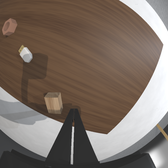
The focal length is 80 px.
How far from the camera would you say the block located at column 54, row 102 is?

Roughly 11.9 centimetres from the viewpoint.

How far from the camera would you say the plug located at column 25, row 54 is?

Roughly 9.7 centimetres from the viewpoint.

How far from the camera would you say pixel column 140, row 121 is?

Roughly 18.3 centimetres from the viewpoint.

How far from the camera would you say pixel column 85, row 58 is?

Roughly 11.5 centimetres from the viewpoint.

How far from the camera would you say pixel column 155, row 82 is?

Roughly 13.7 centimetres from the viewpoint.

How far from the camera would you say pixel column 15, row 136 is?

Roughly 21.9 centimetres from the viewpoint.

